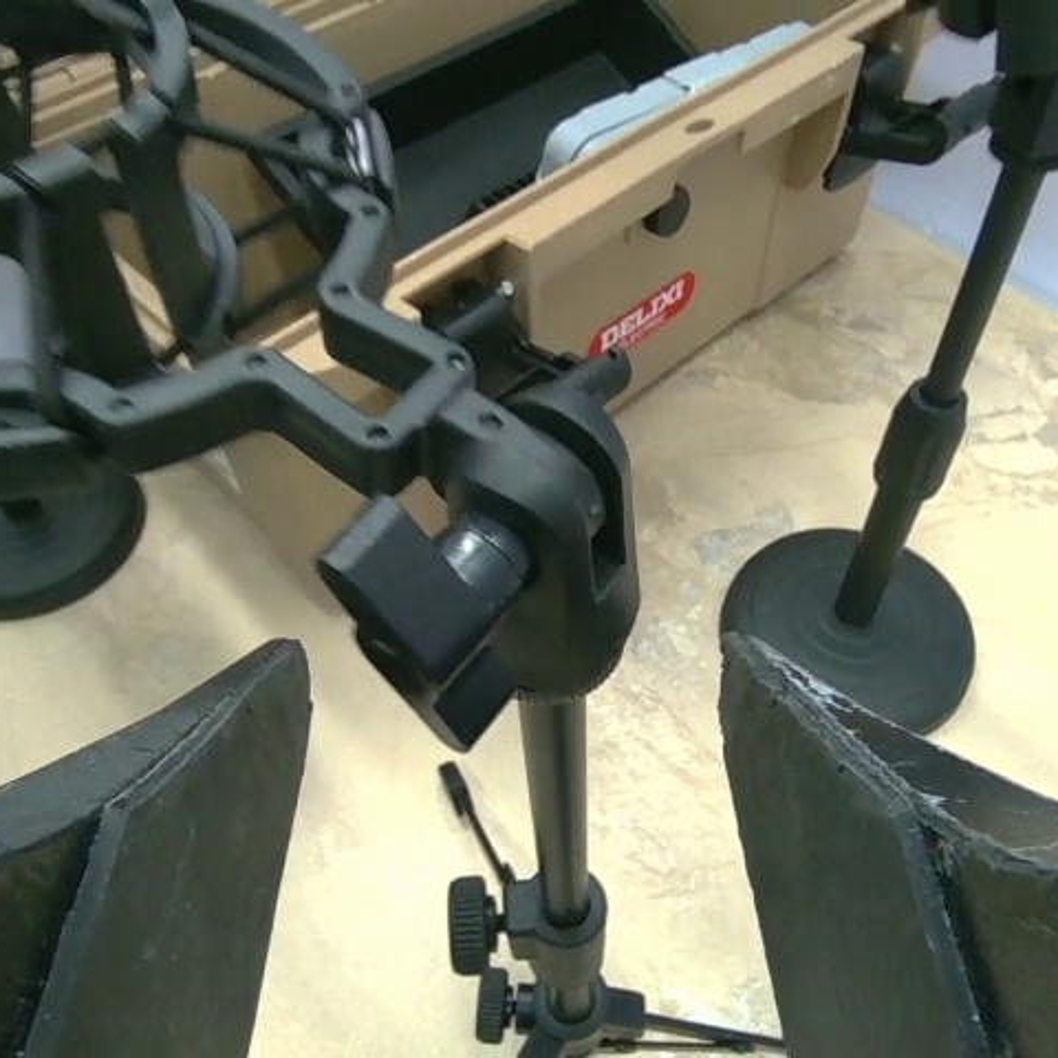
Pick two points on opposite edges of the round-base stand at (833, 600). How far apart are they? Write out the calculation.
Real span ≈ 10.5 cm
Opposite edges: (753, 558), (971, 674)
Span in pixels = √((971 − 753)² + (674 − 558)²) = 247 px
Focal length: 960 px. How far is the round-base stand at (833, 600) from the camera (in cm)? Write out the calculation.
Distance = focal length × real span / span in pixels = 960 × 10.5 / 247 = 40.8 cm
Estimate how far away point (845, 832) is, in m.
0.09
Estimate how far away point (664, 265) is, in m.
0.46
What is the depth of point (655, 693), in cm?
42.2
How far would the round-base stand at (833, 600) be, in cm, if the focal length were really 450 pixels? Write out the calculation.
Distance = focal length × real span / span in pixels = 450 × 10.5 / 247 = 19.1 cm
